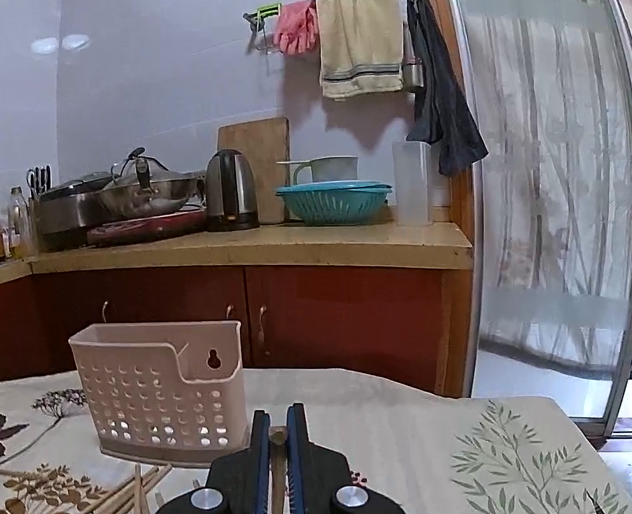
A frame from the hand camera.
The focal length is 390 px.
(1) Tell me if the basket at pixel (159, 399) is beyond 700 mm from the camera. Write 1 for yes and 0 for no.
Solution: 0
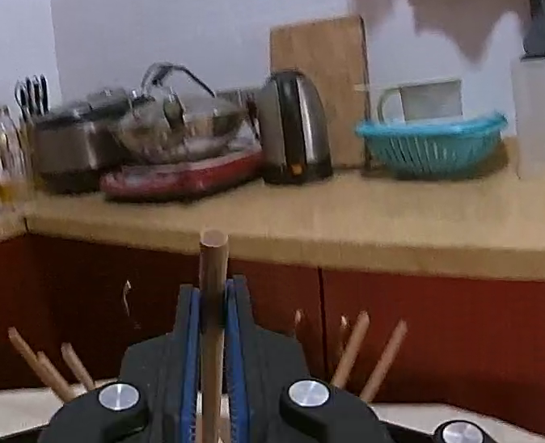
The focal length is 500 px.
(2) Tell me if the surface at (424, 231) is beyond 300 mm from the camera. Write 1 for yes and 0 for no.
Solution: 1
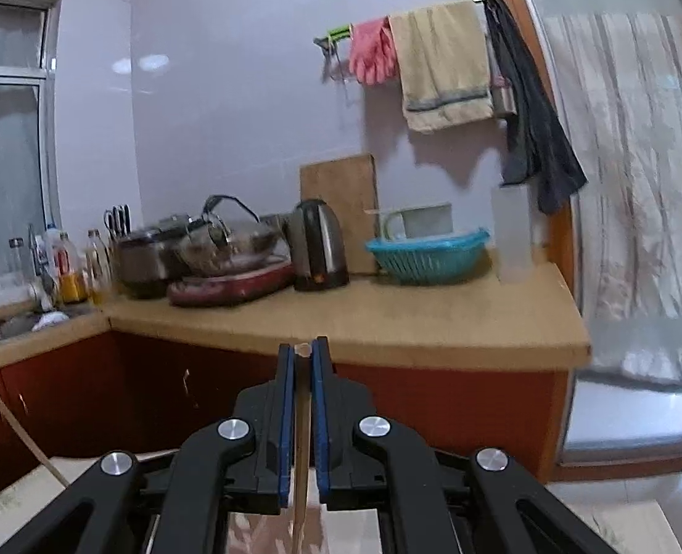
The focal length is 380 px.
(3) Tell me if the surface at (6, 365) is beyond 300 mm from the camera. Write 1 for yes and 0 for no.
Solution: 1
